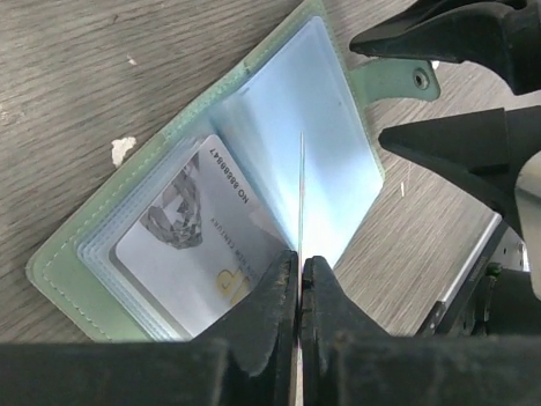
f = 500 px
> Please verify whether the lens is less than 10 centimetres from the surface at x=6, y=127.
Nope.
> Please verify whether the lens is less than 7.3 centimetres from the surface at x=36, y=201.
Nope.
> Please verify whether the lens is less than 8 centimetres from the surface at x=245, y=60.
Nope.
